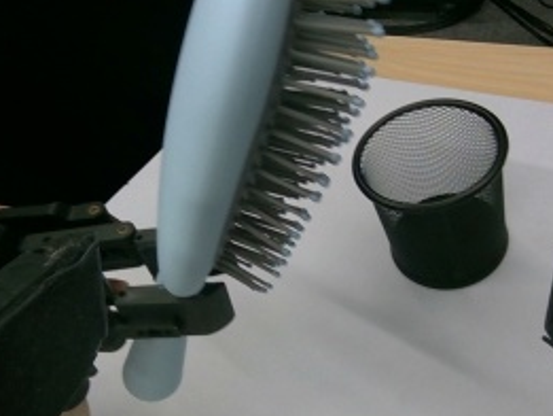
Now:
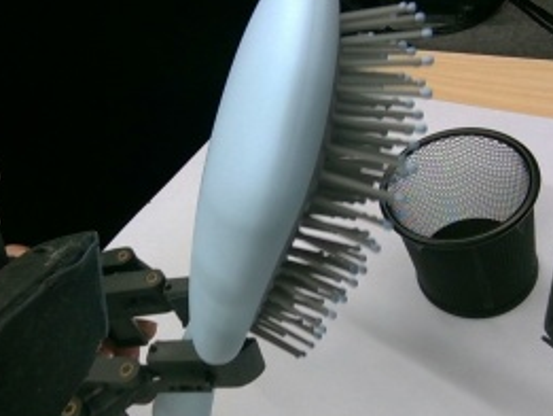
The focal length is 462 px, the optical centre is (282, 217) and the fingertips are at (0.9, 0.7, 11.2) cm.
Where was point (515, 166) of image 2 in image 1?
[486, 136]
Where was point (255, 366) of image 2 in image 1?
[224, 311]
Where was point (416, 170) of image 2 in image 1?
[389, 139]
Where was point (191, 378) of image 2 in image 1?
[160, 322]
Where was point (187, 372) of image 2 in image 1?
[156, 315]
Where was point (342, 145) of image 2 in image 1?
[297, 79]
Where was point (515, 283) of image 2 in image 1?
[485, 252]
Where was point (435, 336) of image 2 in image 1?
[405, 306]
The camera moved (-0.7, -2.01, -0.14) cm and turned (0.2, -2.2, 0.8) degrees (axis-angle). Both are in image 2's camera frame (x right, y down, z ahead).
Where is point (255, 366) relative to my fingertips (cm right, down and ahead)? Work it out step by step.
In image 1: (224, 311)
Lens distortion: small
Without the rotation = (224, 311) rotated by (-0.2, 2.2, -0.8) degrees = (243, 313)
Disparity in y = 313 - 366 = -53 px
Pixels from centre = 313 - 217 = 96 px
Depth = (focal length · move down - pixels from centre · move ahead) / disparity = (462 · (-2.01) - 96 · (-0.14)) / (-53) = (-928.62 - (-13.44)) / (-53) = -915.18 / (-53) = 17.3 cm
Right of the camera = (x - centre x) · depth / focal length = (255 - 282) · 17.3 / 462 = -1.0 cm
Down from the camera = (y - centre y) · depth / focal length = (366 - 217) · 17.3 / 462 = 5.6 cm
From the fingertips = (right, down, depth) - fingertips = (-1.0, 5.6, 17.3) - (0.9, 0.7, 11.2) = (-1.9, 4.9, 6.1) cm
If I closed now, would that point be between the fingertips? no
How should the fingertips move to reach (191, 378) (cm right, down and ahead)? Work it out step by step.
In image 1: (160, 322)
Lens distortion: small
Without the rotation = (160, 322) rotated by (-0.2, 2.2, -0.8) degrees = (180, 324)
Disparity in y = 324 - 378 = -54 px
Pixels from centre = 324 - 217 = 107 px
Depth = (focal length · move down - pixels from centre · move ahead) / disparity = (462 · (-2.01) - 107 · (-0.14)) / (-54) = (-928.62 - (-14.98)) / (-54) = -913.64 / (-54) = 16.9 cm
Right of the camera = (x - centre x) · depth / focal length = (191 - 282) · 16.9 / 462 = -3.3 cm
Down from the camera = (y - centre y) · depth / focal length = (378 - 217) · 16.9 / 462 = 5.9 cm
From the fingertips = (right, down, depth) - fingertips = (-3.3, 5.9, 16.9) - (0.9, 0.7, 11.2) = (-4.2, 5.2, 5.7) cm
If I closed now, would that point be between the fingertips? no
